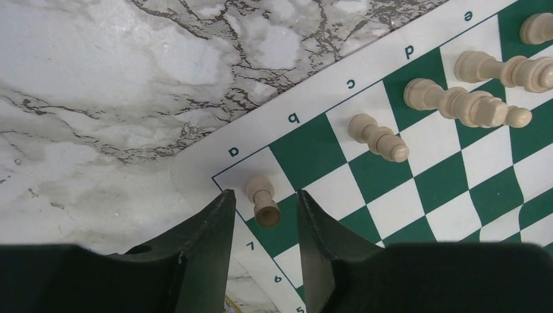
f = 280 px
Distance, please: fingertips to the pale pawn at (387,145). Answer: 6.6 cm
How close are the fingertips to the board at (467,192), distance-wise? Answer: 15.7 cm
